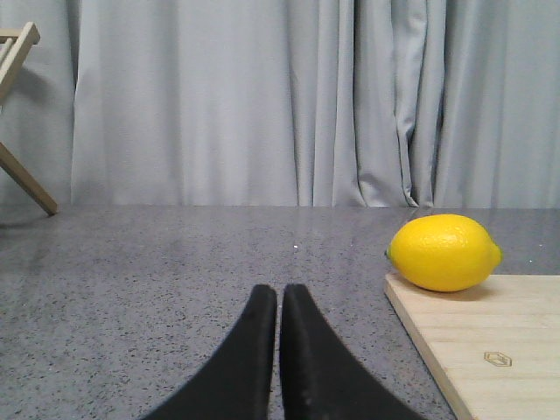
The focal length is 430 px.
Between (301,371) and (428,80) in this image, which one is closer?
(301,371)

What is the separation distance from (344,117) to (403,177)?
143 mm

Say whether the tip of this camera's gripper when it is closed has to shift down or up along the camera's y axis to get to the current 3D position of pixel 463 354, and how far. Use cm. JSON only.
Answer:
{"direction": "down", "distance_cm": 7.4}

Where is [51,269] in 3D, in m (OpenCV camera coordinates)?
(-0.241, 0.081, 0.457)

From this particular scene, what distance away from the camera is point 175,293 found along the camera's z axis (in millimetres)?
409

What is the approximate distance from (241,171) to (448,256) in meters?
0.429

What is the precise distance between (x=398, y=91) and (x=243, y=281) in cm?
41.4

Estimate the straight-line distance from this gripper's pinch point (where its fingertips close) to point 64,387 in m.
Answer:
0.231

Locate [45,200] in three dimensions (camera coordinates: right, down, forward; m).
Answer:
(-0.337, 0.012, 0.626)

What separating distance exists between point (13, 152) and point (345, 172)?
530 mm

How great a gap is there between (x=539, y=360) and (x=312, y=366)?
10.91 inches

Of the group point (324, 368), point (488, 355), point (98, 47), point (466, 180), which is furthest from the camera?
point (466, 180)

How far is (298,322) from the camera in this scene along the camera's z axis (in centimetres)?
9.2

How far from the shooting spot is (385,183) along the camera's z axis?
72.7cm

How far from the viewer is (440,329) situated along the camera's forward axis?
318 mm

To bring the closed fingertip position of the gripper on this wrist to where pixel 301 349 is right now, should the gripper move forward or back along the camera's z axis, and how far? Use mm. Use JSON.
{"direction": "back", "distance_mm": 34}

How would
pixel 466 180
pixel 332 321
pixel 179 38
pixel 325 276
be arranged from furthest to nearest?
pixel 466 180 > pixel 179 38 > pixel 325 276 > pixel 332 321

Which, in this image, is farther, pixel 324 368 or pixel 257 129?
pixel 257 129

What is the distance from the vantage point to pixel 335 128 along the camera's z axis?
69.7 cm

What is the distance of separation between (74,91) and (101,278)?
1.194ft

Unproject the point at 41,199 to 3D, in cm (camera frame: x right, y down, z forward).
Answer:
(-33.7, 0.9, 61.4)

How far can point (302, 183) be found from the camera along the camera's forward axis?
73.7 centimetres

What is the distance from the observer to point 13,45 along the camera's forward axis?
577 mm

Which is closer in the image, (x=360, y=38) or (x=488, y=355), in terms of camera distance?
(x=488, y=355)

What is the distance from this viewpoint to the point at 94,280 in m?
0.433

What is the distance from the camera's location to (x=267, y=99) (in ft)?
2.250

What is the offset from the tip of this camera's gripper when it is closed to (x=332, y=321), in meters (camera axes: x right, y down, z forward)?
(0.043, 0.075, 0.245)
